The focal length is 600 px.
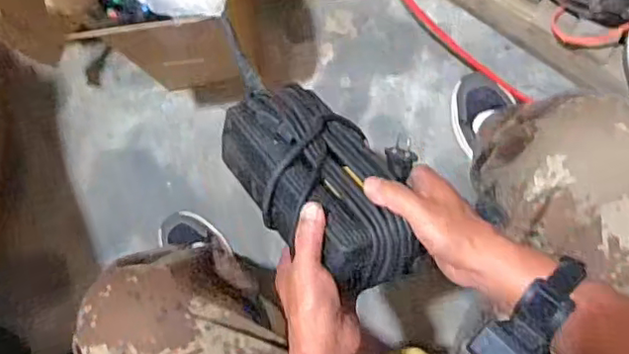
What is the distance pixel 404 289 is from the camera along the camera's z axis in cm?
95.3

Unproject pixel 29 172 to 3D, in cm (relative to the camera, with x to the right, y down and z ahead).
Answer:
(-48.4, -0.7, 104.1)

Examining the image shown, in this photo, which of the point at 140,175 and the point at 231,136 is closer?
the point at 231,136

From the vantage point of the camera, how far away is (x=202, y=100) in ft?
3.35

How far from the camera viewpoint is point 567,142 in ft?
1.64

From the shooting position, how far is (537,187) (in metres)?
0.51

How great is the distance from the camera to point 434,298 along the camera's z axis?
0.94 meters

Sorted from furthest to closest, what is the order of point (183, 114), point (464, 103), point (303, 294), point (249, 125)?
point (183, 114), point (464, 103), point (249, 125), point (303, 294)

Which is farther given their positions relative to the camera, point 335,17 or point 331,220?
point 335,17

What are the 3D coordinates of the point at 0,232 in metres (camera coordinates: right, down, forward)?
(-0.521, 0.093, 1.017)

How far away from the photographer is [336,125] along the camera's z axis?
23.17 inches

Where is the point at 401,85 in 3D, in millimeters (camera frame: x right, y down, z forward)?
(141, -149, 986)

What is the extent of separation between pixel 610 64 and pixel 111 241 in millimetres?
821

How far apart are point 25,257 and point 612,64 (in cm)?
98.2

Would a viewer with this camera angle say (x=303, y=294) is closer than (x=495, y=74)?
Yes

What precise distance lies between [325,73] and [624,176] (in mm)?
603

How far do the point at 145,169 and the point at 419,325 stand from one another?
51.4 centimetres

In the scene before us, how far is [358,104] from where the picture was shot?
99.5 cm

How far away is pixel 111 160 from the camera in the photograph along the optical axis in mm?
1017

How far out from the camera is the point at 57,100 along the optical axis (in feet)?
3.40

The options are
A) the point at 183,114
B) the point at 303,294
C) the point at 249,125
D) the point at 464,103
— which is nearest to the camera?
the point at 303,294

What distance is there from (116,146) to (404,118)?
481mm

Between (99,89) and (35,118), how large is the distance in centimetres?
11.6
